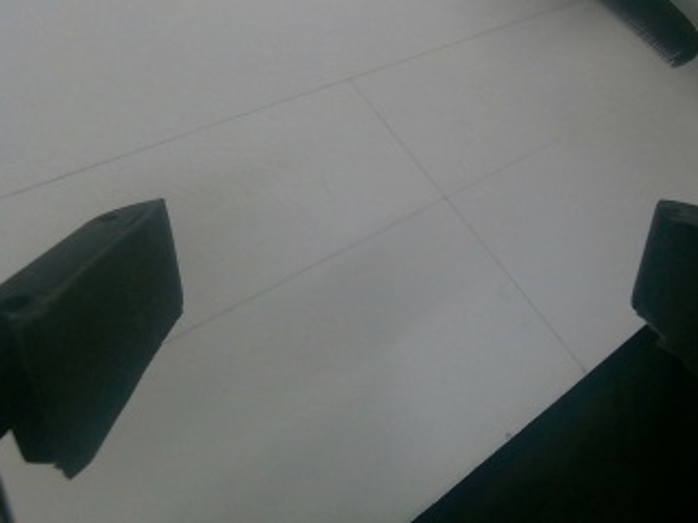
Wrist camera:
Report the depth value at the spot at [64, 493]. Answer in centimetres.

About 16.2 centimetres.

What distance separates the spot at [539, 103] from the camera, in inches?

About 11.3 inches.

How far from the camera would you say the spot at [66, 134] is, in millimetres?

About 228 millimetres.

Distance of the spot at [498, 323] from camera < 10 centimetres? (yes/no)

No.

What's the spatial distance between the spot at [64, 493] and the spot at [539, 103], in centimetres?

About 30.2 centimetres.

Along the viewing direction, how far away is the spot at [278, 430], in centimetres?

About 18.0 centimetres.

